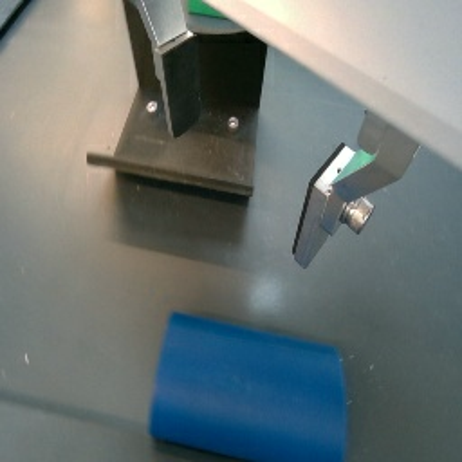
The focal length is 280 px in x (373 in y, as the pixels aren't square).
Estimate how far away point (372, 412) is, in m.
0.176
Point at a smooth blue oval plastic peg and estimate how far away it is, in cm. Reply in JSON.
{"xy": [224, 388], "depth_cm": 14.5}
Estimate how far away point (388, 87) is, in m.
0.062
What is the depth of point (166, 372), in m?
0.146
